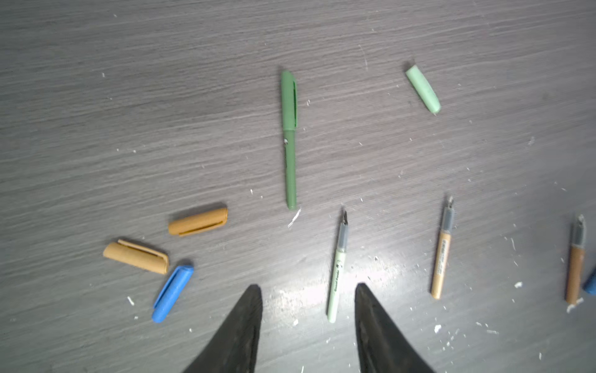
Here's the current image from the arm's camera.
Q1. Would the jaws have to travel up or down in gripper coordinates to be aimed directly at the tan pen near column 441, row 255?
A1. Down

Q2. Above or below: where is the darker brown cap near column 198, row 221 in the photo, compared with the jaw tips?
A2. Above

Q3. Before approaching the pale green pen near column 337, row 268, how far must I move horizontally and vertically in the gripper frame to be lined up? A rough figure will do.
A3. Right by 4 centimeters, down by 11 centimeters

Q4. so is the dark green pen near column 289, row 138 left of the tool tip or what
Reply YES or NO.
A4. YES

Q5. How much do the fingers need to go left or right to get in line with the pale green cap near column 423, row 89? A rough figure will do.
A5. Right by 14 centimeters

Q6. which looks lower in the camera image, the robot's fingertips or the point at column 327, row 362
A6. The point at column 327, row 362

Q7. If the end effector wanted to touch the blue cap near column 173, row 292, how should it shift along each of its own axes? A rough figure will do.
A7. Left by 13 centimeters, down by 11 centimeters, forward by 8 centimeters

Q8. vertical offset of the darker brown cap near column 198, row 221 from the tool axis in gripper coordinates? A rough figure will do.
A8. Down by 4 centimeters

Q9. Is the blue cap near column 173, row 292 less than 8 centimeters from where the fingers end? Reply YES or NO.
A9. NO

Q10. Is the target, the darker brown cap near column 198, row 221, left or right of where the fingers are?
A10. Left

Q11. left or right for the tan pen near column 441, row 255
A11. Right

